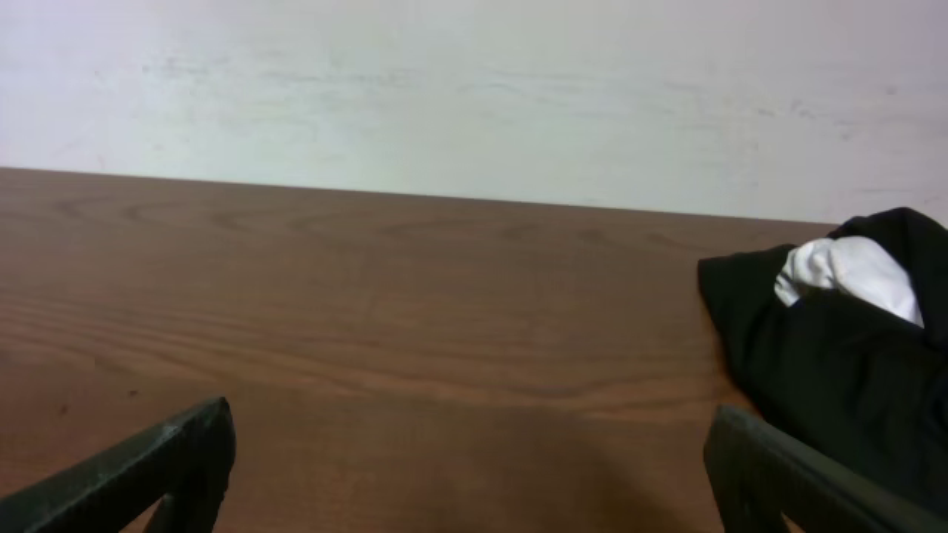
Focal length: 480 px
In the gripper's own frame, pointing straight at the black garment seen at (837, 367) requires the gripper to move down.
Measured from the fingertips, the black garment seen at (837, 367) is 329 millimetres away.
